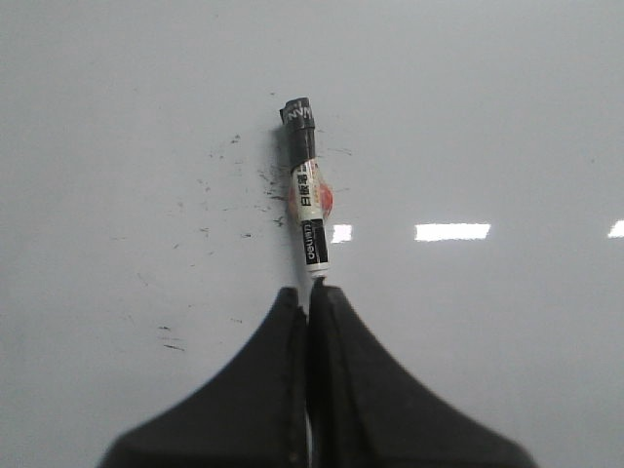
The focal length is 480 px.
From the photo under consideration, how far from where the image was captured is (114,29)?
0.34m

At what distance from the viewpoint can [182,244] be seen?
0.32 m

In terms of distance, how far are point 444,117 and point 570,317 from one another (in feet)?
0.52

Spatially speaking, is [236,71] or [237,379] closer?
[237,379]

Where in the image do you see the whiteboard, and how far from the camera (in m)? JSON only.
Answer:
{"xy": [507, 117], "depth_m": 0.338}

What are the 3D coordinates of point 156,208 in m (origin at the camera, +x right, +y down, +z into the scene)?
(-0.106, -0.003, 0.326)

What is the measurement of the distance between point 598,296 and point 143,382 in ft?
1.01

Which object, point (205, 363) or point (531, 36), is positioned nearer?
point (205, 363)

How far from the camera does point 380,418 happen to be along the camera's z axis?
65 millimetres

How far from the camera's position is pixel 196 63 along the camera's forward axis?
338 mm

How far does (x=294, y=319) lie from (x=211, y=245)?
226 mm

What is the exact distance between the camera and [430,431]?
0.207 ft

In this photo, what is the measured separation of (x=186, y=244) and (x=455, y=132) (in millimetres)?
202

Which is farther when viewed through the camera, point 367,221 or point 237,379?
point 367,221

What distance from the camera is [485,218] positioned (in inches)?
13.00

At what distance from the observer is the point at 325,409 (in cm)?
8.9

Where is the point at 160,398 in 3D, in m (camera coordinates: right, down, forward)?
(-0.099, 0.121, 0.314)

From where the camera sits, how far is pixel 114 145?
330 mm
